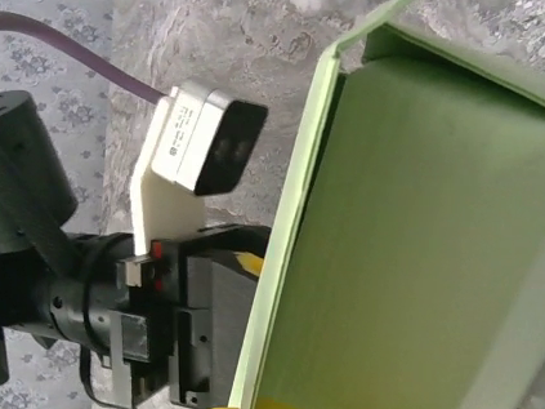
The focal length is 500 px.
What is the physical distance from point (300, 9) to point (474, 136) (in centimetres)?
23.7

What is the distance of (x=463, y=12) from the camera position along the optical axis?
20.8cm

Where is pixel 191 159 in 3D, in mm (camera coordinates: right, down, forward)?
(-31, -17, 192)

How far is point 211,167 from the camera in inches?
7.67

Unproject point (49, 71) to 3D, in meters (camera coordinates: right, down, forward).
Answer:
(-0.311, -0.185, 0.690)

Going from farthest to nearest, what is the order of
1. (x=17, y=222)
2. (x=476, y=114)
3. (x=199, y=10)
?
(x=199, y=10) > (x=17, y=222) > (x=476, y=114)

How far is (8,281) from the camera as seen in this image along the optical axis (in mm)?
237

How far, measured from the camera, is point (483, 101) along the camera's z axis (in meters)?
0.088

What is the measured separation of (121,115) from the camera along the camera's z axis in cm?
60.0

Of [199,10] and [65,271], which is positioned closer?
[65,271]

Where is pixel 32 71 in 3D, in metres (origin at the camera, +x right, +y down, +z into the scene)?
(-0.329, -0.182, 0.678)

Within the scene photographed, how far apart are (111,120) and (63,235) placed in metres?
0.446

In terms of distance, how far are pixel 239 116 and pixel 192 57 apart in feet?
0.853

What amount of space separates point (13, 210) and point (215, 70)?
22.4 centimetres

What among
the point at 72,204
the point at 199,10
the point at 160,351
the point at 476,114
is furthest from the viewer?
the point at 199,10

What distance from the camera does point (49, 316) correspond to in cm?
22.7

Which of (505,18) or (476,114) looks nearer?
(476,114)

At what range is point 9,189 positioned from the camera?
0.204 metres

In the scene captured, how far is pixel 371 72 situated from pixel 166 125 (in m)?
0.124

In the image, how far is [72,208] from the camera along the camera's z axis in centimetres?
23.9

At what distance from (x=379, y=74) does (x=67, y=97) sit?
701 mm

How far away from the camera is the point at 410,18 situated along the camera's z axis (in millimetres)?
231

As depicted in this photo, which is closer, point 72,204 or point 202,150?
point 202,150
